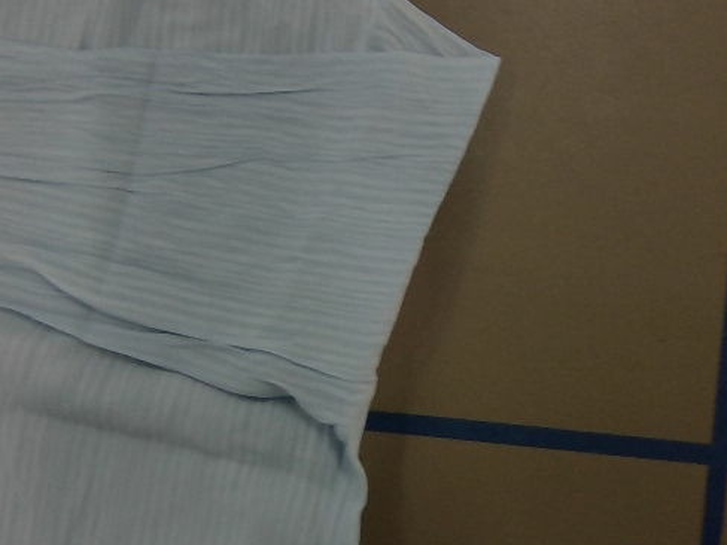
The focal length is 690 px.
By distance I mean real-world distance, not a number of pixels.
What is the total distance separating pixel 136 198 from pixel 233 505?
5.81 inches

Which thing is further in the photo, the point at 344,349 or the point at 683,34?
the point at 683,34

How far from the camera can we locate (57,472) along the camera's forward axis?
31.7cm

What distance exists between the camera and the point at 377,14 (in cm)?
33.3

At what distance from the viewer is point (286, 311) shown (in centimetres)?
31.3

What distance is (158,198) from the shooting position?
32.7 cm

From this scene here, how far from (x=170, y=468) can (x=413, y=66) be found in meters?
0.216

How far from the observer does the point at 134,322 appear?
12.59 inches

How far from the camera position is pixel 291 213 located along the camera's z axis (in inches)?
12.69

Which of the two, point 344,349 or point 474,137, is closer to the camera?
point 344,349

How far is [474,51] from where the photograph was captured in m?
0.329

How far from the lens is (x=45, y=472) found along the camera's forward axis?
0.317 m

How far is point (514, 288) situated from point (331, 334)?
8.8 cm

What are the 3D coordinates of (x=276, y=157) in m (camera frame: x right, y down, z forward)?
(-0.040, -0.054, 0.327)

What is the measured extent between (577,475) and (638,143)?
0.159 meters

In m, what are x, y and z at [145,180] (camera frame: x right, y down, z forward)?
(-0.101, -0.042, 0.329)

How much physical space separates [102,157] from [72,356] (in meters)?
0.093

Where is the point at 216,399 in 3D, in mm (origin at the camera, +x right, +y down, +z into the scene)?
(-66, 58, 315)

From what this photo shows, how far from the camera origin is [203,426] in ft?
1.031

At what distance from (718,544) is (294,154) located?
0.267m
